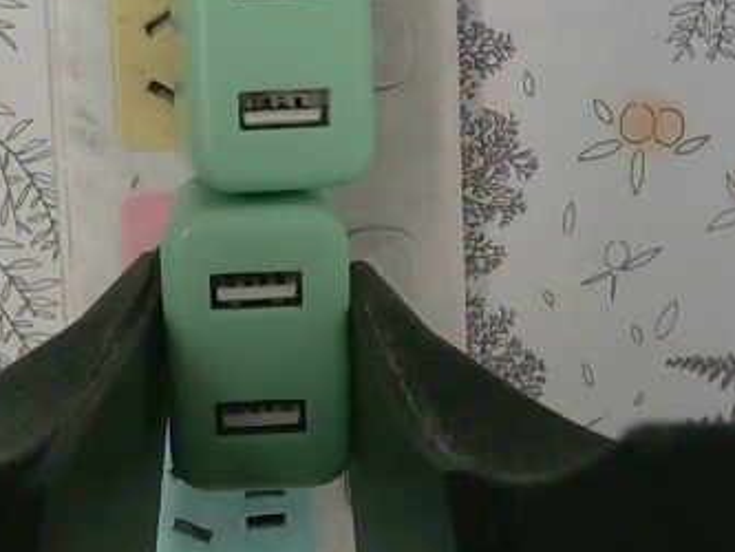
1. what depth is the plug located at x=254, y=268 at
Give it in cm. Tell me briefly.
12.0 cm from the camera.
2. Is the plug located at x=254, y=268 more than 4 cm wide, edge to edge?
no
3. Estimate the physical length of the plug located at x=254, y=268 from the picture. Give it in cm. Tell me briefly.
About 4.1 cm, I think.
